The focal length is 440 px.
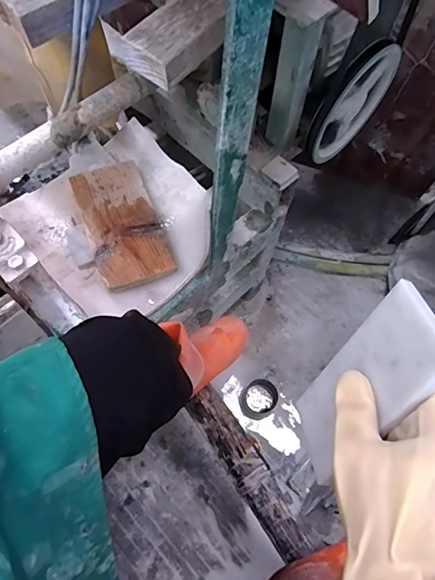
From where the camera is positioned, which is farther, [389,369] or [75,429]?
[75,429]

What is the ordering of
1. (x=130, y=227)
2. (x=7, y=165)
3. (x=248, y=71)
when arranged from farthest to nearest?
(x=130, y=227)
(x=7, y=165)
(x=248, y=71)

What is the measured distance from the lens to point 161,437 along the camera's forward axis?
101.1 cm

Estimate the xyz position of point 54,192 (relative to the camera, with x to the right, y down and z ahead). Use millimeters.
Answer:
(-295, -178, 792)

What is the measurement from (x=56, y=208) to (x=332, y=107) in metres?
0.491

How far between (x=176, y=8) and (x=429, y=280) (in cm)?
86.0

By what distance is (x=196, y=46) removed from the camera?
485mm

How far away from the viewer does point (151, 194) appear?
799mm

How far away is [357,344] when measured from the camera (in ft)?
1.076

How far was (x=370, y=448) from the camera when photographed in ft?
0.847

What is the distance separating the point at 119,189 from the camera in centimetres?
77.3

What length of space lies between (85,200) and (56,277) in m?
0.144

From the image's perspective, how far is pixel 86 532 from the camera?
35.4cm

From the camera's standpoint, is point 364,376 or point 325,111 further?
point 325,111

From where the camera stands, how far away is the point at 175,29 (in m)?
0.484

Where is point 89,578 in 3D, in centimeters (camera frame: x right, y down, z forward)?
(-10.6, 23.8, 36.2)

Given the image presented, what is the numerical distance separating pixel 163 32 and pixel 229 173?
16.9cm

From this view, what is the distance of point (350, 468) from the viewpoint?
25.8 cm

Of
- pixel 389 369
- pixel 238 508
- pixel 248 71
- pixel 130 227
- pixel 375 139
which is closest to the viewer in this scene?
pixel 389 369

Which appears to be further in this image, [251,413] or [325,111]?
[251,413]

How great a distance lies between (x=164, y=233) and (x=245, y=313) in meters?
0.461

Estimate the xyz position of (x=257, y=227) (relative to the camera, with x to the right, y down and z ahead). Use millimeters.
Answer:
(74, -116, 810)

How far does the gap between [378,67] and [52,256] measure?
607 mm
